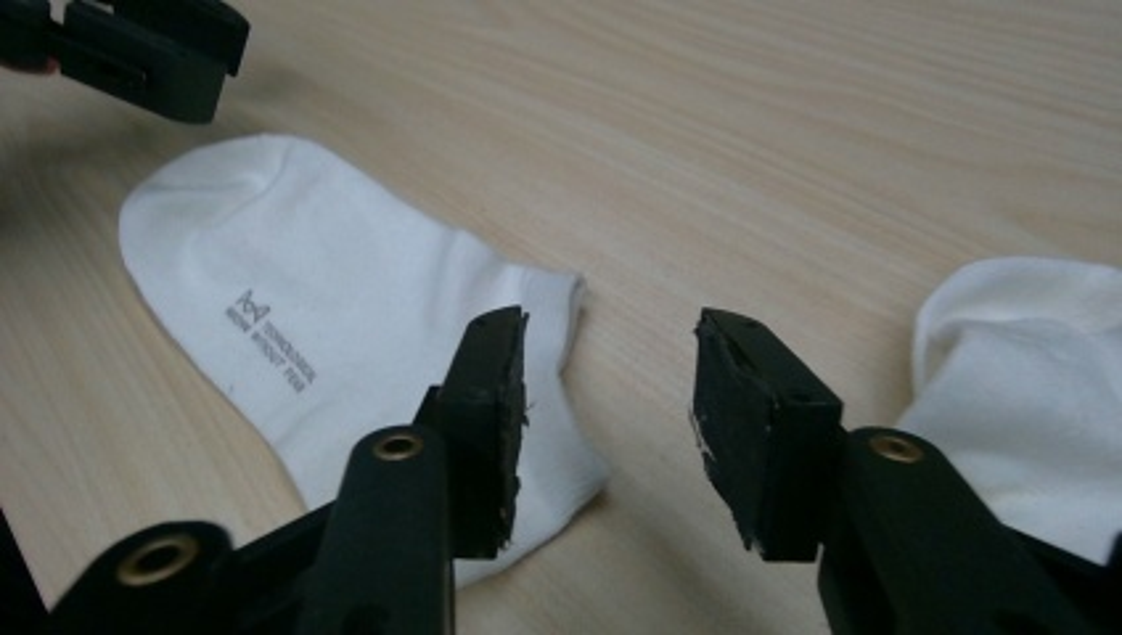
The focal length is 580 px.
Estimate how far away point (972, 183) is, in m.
0.172
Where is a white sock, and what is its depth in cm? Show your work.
Location: (313, 289)
Edge pixels: (294, 482), (427, 217)
Size in pixels = sqrt((427 - 294)^2 + (482 - 217)^2) = 297 px
True size: about 8.7 cm
Depth = focal length * true size / size in pixels = 580 * 8.7 / 297 = 17.0 cm
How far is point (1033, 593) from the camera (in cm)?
4.8
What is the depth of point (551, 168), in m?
0.199
